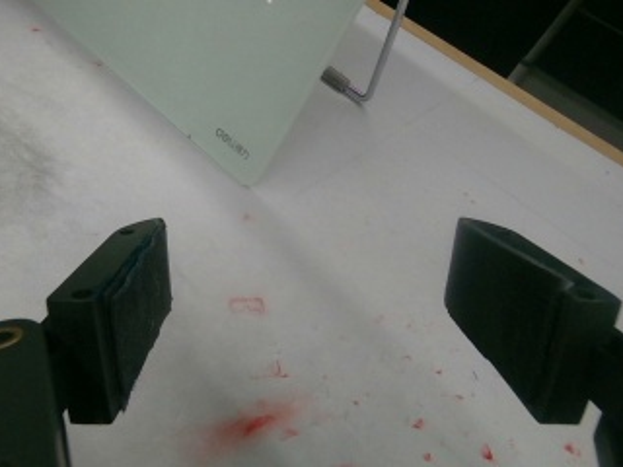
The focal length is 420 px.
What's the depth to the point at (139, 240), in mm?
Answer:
Approx. 84 mm.
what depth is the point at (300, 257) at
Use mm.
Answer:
Approx. 189 mm.
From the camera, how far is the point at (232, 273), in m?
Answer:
Approx. 0.170 m.
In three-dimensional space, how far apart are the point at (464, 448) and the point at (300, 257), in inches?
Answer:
Approx. 3.8 in.
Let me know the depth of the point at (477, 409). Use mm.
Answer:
Approx. 171 mm.
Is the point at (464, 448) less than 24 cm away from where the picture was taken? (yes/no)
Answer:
Yes.
